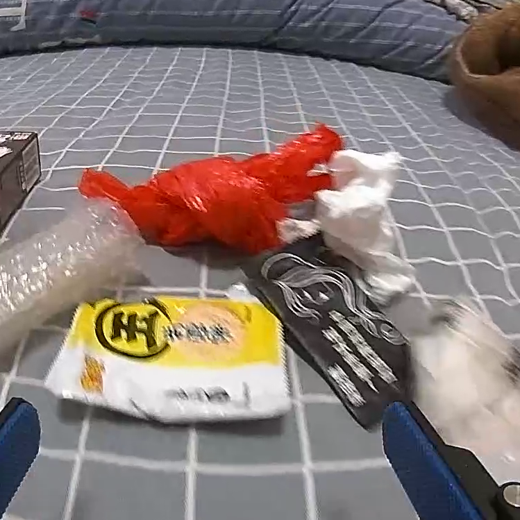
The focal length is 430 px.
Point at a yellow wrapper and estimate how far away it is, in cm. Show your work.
Location: (179, 355)
Edges: (55, 358), (285, 358)
Apparent span = 285 - 55 = 230 px
True span ≈ 11.2 cm
Distance from the camera = focal length × true span / apparent span = 430 × 11.2 / 230 = 20.9 cm
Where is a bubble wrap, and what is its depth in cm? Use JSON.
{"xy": [23, 286], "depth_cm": 20.6}
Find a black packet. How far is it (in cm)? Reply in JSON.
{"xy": [343, 320], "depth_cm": 23.0}
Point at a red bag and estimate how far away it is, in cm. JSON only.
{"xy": [224, 196], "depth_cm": 24.1}
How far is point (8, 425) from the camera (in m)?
0.093
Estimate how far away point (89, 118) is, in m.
0.472
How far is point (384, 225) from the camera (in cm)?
25.1
